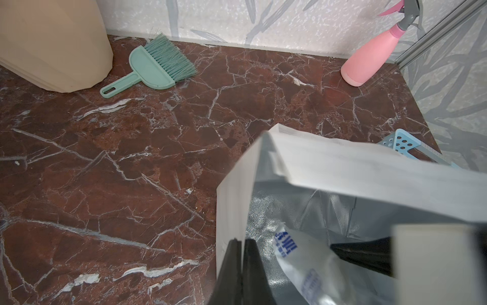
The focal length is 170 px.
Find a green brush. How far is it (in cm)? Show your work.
Position in the image: (159, 65)
Edges: (101, 94), (181, 52)
Size in pixels = √((181 - 101)² + (94 - 52)²) = 90 px
Actual size ≈ 19.2 cm
Depth = focal length × actual size / size in pixels = 170 × 19.2 / 90 = 36.3 cm
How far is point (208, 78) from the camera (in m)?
0.422
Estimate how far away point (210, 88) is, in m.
0.413
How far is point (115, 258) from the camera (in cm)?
26.9
